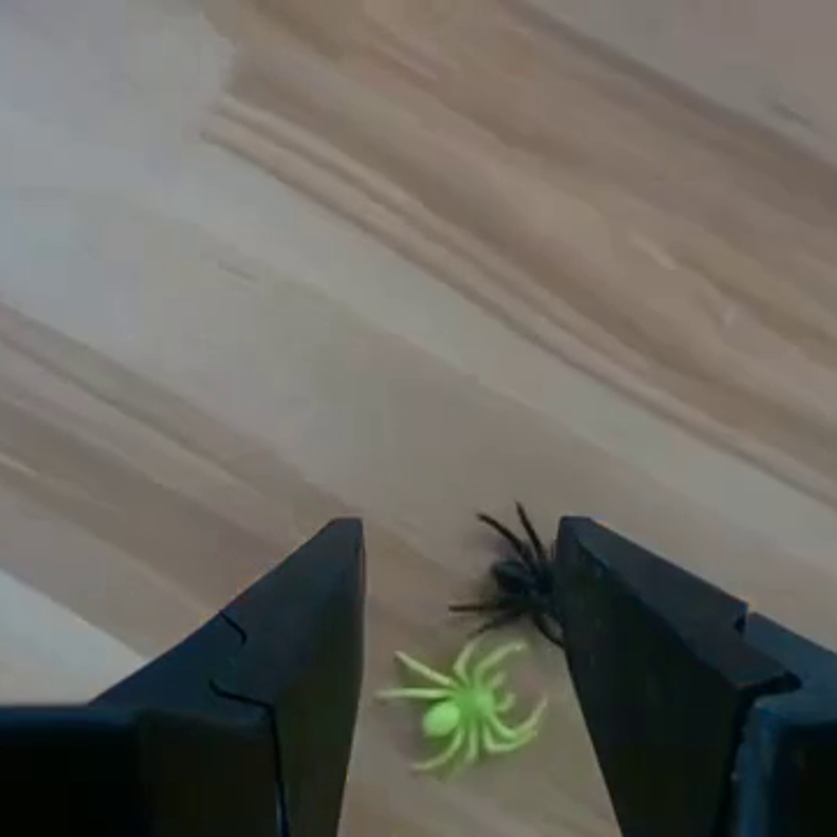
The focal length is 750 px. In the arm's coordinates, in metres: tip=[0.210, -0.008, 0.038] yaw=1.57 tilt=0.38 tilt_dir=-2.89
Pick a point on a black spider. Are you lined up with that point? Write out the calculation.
Black spider: pixel (519, 580)
Spot straight below the gripper: (475, 508)
Offset right in the image: about 0.009 m
Offset up in the image: about -0.015 m
Image right, in the arm's axes = (cos(yaw), sin(yaw)) = (cos(1.57), sin(1.57)) = (0.001, 1.000)
Image up, in the arm's axes = (-sin(yaw), cos(yaw)) = (-1.000, 0.001)
Move = offset right * image right + offset up * image up = 0.009 * (0.001, 1.000) + (-0.015) * (-1.000, 0.001) = (0.015, 0.009) m
Target = tip + move = (0.210, -0.008) + (0.015, 0.009) = (0.225, 0.001) m
Length of the move = sqrt(0.015^2 + 0.009^2) = 0.017 m
Lined up (within 0.02 m)? 0.017 < 0.02, so yes
